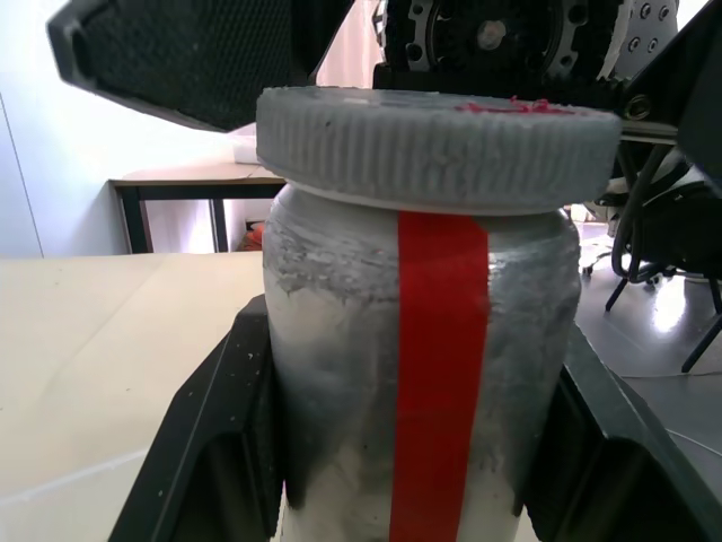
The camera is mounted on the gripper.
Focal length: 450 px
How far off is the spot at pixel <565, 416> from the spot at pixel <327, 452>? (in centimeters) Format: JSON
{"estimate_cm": 3.4}
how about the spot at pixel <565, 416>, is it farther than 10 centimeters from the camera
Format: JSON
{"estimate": false}
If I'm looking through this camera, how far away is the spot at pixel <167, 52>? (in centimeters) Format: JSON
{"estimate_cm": 6.6}
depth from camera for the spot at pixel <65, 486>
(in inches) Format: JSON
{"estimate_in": 9.7}
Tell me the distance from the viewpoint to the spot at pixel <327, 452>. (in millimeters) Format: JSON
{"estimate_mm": 63}
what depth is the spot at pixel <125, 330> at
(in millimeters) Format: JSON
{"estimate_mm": 433}
